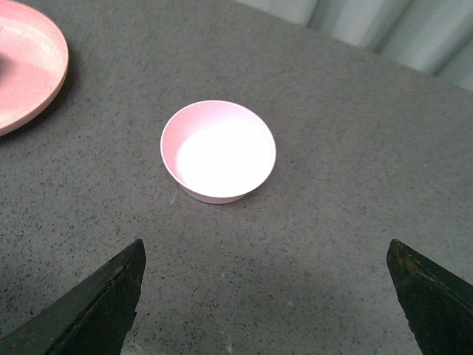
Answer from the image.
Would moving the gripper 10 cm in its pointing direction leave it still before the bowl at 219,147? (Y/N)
Y
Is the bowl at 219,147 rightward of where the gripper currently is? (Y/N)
N
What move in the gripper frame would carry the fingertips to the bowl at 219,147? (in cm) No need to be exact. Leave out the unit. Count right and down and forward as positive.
[-3, 8, 26]
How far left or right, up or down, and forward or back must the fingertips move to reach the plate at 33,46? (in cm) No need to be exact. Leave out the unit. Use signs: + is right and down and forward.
[-28, -3, 35]
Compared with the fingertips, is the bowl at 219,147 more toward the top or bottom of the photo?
top
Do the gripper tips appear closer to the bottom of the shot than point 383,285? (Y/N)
N
